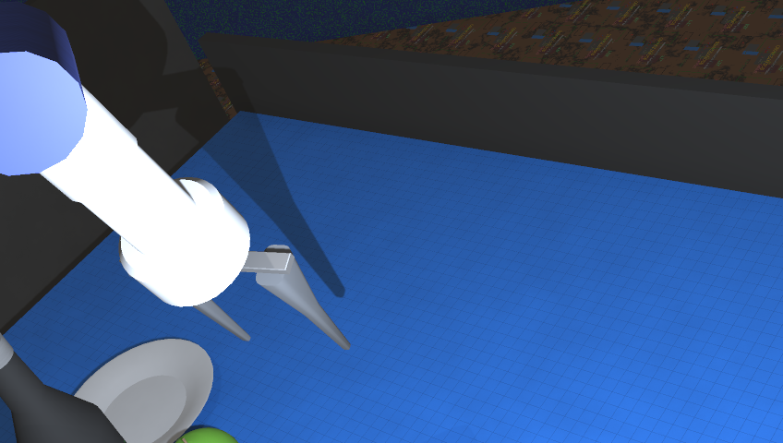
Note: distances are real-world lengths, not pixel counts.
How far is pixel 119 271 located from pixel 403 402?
51.6 centimetres

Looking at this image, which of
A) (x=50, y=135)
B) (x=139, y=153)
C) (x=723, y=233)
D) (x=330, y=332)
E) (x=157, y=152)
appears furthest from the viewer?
(x=157, y=152)

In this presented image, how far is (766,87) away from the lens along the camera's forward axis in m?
1.028

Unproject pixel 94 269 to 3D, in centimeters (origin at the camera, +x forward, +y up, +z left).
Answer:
(143.7, -6.3, 38.8)

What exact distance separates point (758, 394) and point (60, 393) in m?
0.578

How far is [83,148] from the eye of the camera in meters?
0.526

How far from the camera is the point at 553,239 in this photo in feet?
3.820

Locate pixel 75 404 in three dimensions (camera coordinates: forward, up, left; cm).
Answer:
(89.1, -14.9, 25.7)

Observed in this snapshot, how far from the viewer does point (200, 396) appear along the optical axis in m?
1.150

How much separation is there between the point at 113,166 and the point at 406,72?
2.636ft

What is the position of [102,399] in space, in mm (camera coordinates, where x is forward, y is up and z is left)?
(1215, -197, 319)

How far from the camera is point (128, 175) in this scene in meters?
0.555

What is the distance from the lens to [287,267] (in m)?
0.625

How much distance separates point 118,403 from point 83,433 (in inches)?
12.94

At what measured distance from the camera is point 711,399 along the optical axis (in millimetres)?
939

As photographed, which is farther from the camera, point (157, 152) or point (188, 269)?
point (157, 152)

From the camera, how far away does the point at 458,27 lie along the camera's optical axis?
129.74 inches

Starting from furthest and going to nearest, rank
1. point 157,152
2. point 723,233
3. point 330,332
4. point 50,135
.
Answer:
point 157,152 > point 723,233 > point 330,332 > point 50,135

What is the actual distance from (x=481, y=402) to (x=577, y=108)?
349 millimetres

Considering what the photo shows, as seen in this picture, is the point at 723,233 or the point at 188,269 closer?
the point at 188,269

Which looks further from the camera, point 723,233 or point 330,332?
point 723,233

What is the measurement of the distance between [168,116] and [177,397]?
0.568 metres

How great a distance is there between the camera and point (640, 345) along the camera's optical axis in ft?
3.318
